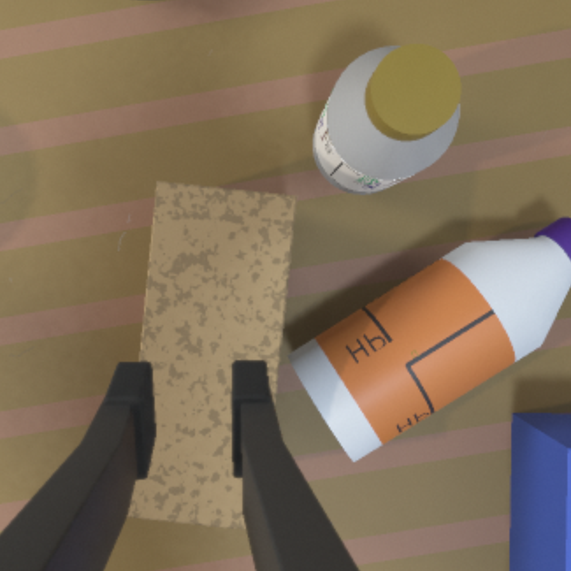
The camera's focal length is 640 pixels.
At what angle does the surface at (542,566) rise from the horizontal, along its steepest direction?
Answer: 90 degrees
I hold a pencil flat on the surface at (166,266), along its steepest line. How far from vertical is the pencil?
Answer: 90 degrees
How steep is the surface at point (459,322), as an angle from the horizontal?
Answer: 13 degrees
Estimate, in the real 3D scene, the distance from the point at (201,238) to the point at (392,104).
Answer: 8.6 cm
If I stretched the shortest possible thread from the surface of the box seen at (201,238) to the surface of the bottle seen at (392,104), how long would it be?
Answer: 2.4 cm
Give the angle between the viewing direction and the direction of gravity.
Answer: 4 degrees
